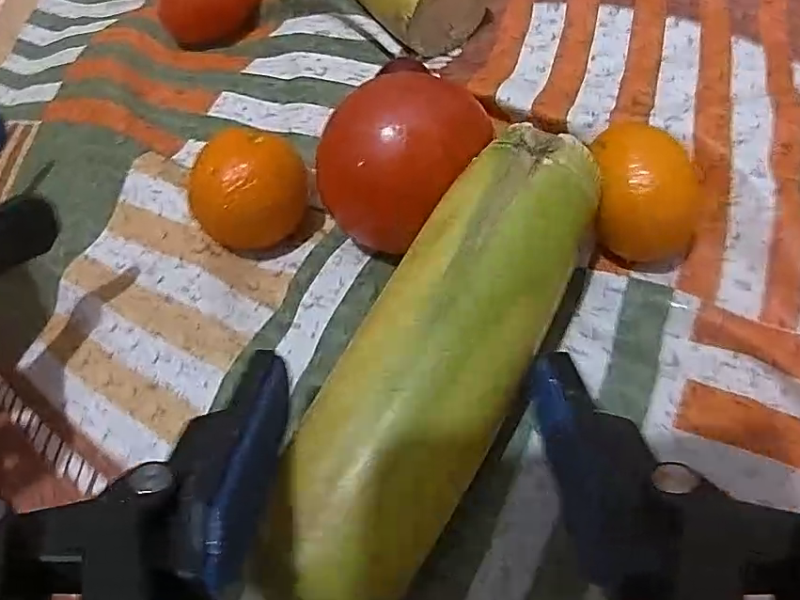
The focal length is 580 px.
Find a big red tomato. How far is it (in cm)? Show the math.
Position in the image: (404, 135)
Edges: (338, 222), (447, 81)
Apparent span = sqrt((447 - 338)^2 + (222 - 81)^2) = 178 px
Actual span: about 4.6 cm
Depth = focal length * actual span / apparent span = 580 * 4.6 / 178 = 15.0 cm
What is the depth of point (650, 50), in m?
0.17
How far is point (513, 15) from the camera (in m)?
0.19
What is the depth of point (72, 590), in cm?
6.2
